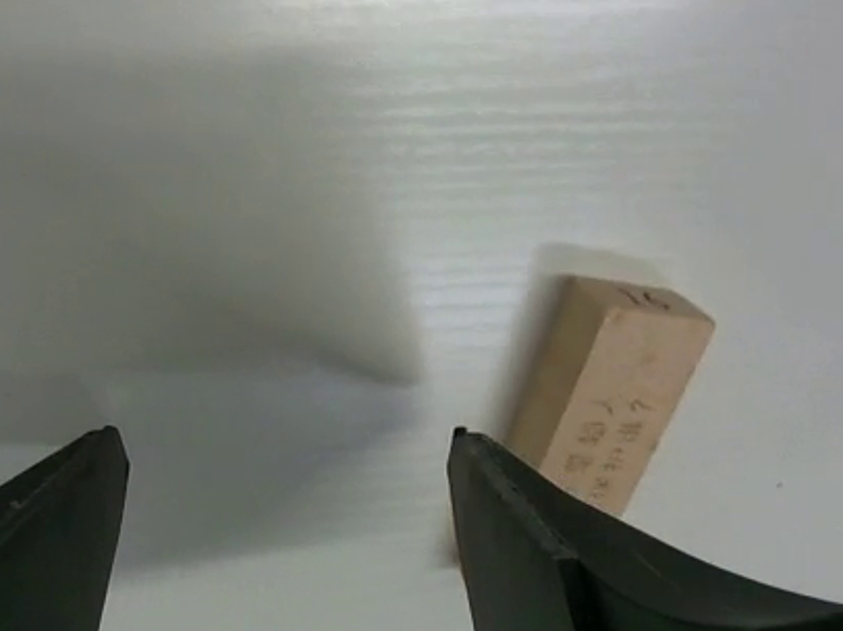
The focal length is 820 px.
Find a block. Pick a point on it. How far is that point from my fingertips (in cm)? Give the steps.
Where the fingertips would meet: at (282, 449), depth ≈ 14.9 cm
Block: at (623, 347), depth ≈ 15.0 cm
Ahead = object depth − fingertip depth = 15.0 − 14.9 = 0.1 cm
Right of the fingertips ≈ 6.3 cm
Down from the fingertips ≈ -1.9 cm
Total distance = √(ahead² + right² + down²) = √(0.1² + 6.3² + (-1.9)²) = 6.6 cm
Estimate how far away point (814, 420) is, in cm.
18.8
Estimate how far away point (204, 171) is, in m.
0.135
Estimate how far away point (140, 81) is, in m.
0.126
